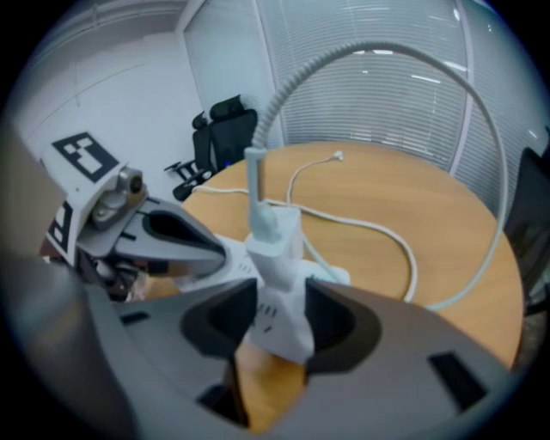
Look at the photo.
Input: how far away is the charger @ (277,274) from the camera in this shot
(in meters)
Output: The charger @ (277,274) sits about 0.093m away.
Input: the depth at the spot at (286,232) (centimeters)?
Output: The camera is 8.8cm from the spot at (286,232).
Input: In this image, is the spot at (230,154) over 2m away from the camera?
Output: no
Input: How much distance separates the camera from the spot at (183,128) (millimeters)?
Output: About 1211mm from the camera.
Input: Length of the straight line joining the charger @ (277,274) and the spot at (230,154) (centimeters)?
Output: It comes to 117.5cm.
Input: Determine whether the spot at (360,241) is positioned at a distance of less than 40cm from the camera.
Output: yes
